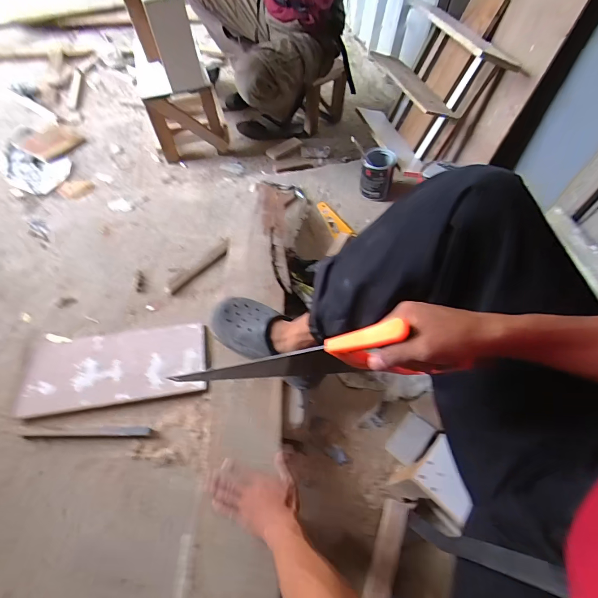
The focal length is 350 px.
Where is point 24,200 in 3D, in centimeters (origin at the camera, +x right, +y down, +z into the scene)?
(-88.1, -31.6, 114.2)

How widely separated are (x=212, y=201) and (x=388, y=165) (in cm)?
57.5

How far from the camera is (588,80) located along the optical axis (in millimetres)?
917

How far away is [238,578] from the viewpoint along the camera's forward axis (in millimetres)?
560

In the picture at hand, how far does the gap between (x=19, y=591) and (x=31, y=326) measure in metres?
0.535

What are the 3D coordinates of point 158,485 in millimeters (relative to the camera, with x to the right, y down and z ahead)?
(-274, 363, 695)

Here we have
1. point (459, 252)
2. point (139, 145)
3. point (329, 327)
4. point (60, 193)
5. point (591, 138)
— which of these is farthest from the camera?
point (139, 145)

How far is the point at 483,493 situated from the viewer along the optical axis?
0.432 m

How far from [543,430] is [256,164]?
1.202 metres

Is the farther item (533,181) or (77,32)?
(77,32)

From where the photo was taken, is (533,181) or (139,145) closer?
(533,181)

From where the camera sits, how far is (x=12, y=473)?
70.2 cm

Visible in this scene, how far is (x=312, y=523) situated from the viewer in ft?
2.226

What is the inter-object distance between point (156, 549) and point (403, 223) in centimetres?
69.3

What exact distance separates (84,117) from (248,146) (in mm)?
686

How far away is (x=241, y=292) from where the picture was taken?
816mm

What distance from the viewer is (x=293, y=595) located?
364 millimetres

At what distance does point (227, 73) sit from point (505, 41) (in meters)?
1.172

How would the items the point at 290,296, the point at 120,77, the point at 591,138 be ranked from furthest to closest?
the point at 120,77 → the point at 591,138 → the point at 290,296

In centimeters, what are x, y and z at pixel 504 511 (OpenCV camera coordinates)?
(23.5, 24.3, 40.2)

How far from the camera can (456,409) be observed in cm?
49.2

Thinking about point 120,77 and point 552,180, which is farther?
point 120,77

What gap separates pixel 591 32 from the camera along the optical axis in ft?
2.780
